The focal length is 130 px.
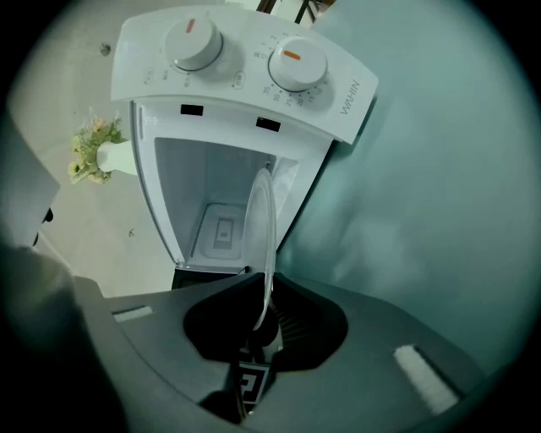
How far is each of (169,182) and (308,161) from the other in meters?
0.20

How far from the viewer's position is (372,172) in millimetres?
98

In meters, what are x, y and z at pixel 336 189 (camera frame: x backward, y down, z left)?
(-0.146, -0.030, -0.078)

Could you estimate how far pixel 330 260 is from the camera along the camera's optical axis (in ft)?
0.47

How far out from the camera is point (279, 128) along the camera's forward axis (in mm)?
114

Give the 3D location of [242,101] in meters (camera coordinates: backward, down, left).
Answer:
(-0.080, -0.089, 0.023)

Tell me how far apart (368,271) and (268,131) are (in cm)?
16.5

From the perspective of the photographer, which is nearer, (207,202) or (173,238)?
(173,238)

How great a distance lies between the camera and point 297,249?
22.2cm

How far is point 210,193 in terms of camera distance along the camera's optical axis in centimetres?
43.7

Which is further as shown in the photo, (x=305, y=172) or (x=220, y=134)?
(x=305, y=172)

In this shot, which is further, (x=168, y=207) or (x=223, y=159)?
(x=223, y=159)

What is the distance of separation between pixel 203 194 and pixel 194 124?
13.22 inches

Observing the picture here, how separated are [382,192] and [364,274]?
76 mm

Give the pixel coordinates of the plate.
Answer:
[264,238]

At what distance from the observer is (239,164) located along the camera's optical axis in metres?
0.40

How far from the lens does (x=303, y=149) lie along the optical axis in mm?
133

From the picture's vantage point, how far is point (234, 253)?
0.34m
